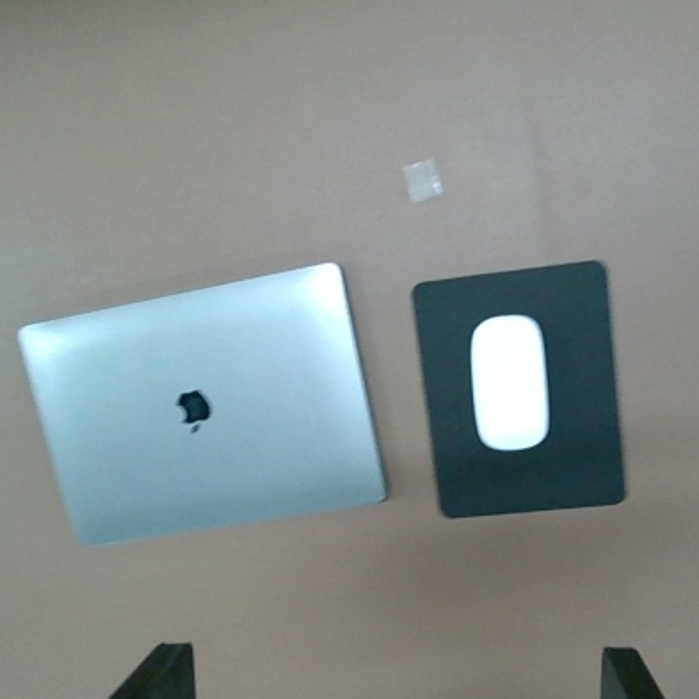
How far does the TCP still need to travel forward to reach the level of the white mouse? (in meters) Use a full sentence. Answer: Only counting the approach direction, the white mouse is forward of the fingertip plane by 0.424 m.
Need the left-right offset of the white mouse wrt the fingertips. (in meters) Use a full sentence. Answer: Lining my fingers up with the white mouse takes a sideways move of 0.062 m to the right.
